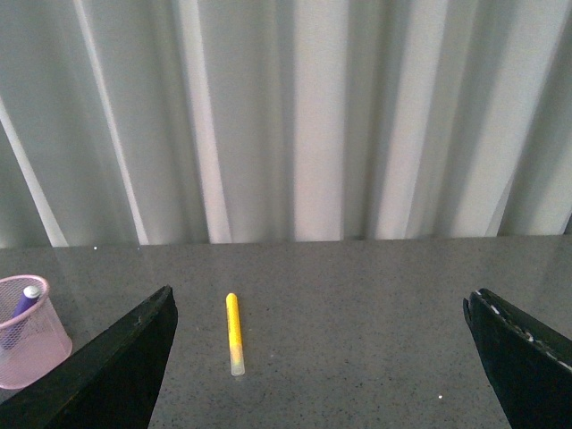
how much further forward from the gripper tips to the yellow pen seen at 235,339 23.7 centimetres
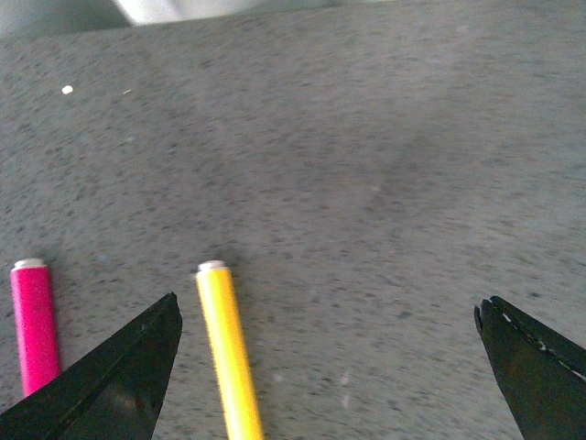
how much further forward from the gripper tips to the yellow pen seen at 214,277 7.3 centimetres
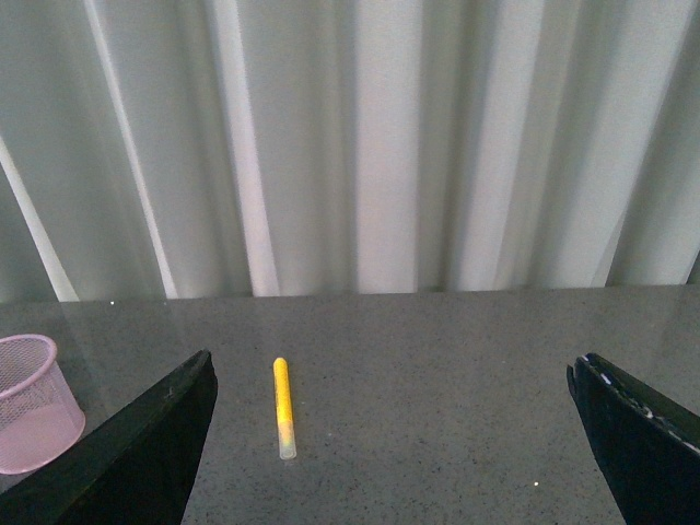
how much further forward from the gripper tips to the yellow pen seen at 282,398 25.8 centimetres
